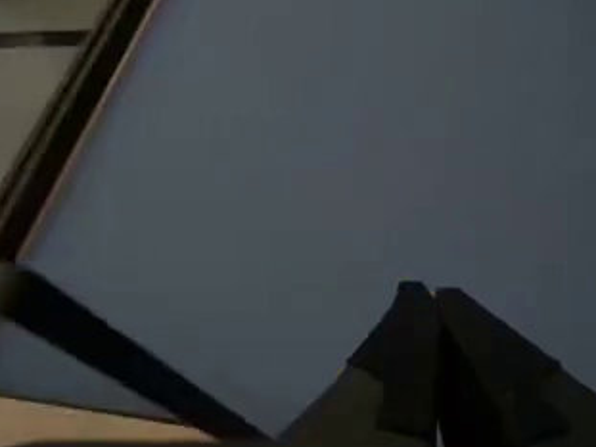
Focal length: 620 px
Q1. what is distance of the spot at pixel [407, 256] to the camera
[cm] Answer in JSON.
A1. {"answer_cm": 31.4}

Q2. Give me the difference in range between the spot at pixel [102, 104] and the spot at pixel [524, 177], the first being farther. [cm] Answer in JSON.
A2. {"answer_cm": 13.7}

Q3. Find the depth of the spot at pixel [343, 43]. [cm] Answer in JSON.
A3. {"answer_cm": 41.1}

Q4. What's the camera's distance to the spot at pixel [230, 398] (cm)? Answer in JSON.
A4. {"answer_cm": 30.5}

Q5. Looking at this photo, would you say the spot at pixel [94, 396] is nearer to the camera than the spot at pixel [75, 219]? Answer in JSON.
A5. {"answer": true}

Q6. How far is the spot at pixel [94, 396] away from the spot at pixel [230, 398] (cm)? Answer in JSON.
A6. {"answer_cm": 7.4}

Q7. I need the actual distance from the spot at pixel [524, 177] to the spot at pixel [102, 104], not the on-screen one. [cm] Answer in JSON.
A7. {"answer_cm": 29.3}

